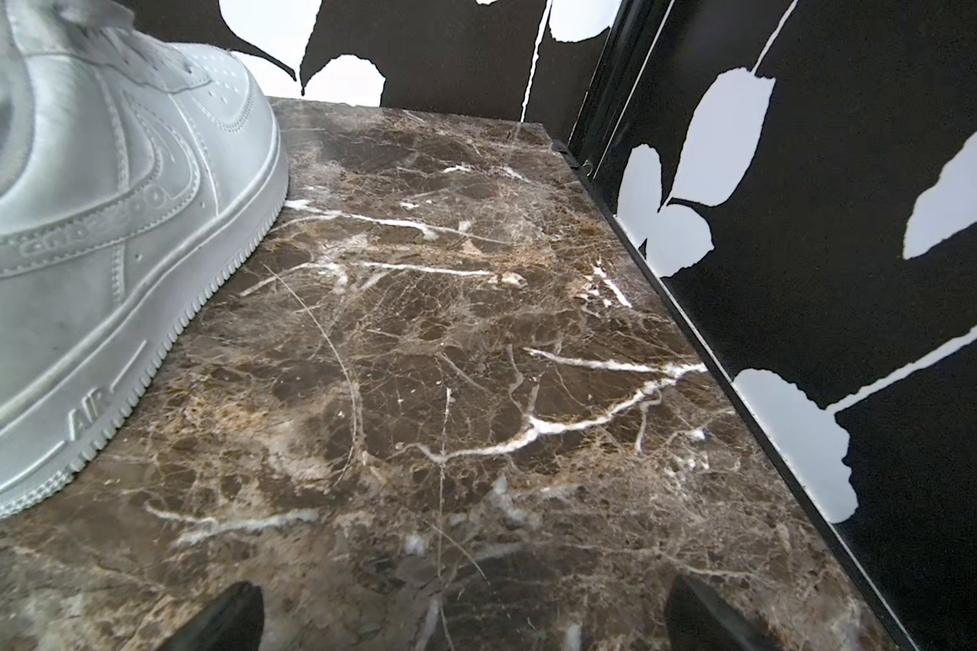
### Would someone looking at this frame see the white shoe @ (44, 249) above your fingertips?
yes

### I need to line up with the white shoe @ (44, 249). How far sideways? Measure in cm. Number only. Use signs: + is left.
+12.2

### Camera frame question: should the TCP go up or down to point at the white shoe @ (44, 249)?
up

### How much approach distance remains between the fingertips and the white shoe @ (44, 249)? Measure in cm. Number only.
5.7

